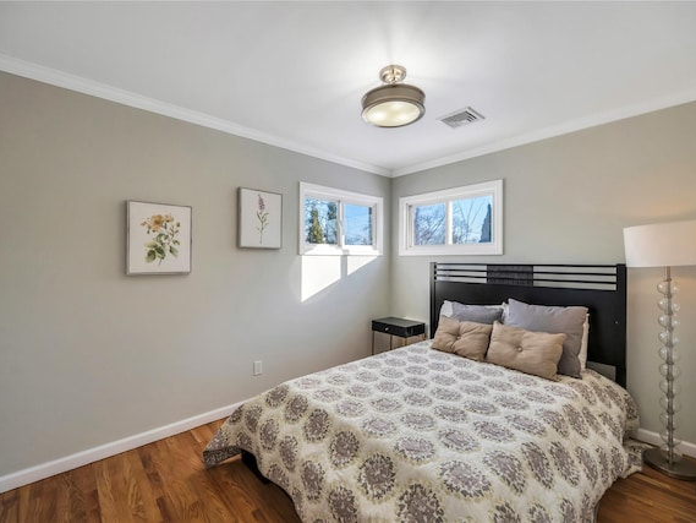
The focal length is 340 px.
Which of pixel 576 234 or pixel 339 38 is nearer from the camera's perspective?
pixel 339 38

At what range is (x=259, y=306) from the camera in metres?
3.06

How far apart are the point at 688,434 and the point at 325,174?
11.5ft

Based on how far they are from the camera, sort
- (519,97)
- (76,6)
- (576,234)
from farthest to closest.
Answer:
(576,234)
(519,97)
(76,6)

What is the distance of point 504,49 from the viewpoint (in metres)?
1.83

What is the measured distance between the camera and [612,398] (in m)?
2.27

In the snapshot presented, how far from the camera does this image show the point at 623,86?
2.20 meters

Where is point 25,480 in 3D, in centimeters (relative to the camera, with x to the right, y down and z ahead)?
(-190, 129, 200)

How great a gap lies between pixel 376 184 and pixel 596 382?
283 centimetres

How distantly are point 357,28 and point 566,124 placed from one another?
6.68 ft

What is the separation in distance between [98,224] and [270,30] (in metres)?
1.65

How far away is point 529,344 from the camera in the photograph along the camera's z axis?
7.74 ft

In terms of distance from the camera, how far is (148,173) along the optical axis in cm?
245

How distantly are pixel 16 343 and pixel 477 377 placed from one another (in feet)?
9.23

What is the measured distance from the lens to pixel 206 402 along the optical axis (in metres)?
2.77

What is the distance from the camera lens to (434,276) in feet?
11.9

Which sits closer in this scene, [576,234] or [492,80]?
[492,80]

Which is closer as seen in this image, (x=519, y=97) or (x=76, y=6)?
(x=76, y=6)

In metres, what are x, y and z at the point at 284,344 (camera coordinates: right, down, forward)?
(-0.60, 0.79, 3.23)

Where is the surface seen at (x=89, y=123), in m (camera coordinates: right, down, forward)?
(-1.68, -0.90, 2.22)

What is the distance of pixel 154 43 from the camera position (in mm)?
1809

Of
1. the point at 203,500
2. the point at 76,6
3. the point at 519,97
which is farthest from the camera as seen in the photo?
the point at 519,97

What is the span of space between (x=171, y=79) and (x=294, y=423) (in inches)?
86.7
